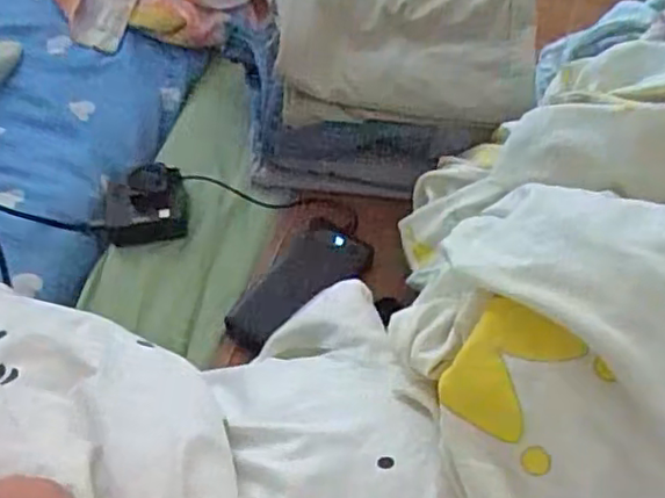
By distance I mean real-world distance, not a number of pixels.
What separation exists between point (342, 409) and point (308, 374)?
0.145 feet

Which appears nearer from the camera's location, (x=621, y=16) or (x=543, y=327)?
(x=543, y=327)

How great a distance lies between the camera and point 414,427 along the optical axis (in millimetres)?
434

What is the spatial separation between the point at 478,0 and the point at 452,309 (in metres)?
0.423

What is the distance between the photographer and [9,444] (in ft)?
1.306

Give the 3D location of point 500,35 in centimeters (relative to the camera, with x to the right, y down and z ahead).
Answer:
(16.3, -20.6, 75.5)

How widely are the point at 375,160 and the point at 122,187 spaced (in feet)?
0.861

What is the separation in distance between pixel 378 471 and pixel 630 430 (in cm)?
13.7

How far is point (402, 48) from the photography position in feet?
2.422

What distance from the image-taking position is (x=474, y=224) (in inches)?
18.61

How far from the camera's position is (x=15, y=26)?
934 millimetres

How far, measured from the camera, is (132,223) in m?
0.747

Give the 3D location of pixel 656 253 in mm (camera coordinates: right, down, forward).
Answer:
(180, 4, 422)

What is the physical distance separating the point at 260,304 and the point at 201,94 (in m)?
0.285

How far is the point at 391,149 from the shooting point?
0.745 meters

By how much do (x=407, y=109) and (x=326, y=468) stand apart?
0.419m

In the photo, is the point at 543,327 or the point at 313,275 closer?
the point at 543,327

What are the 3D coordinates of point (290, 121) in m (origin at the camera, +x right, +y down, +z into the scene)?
(-0.044, -0.125, 0.751)

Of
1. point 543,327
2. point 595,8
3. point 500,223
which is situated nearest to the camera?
point 543,327

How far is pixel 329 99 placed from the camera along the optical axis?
2.352 feet

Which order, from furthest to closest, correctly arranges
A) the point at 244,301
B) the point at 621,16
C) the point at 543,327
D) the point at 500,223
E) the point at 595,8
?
the point at 595,8 > the point at 621,16 > the point at 244,301 > the point at 500,223 > the point at 543,327

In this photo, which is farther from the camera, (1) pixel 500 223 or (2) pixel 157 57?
(2) pixel 157 57

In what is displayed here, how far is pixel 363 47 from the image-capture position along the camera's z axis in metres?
0.740
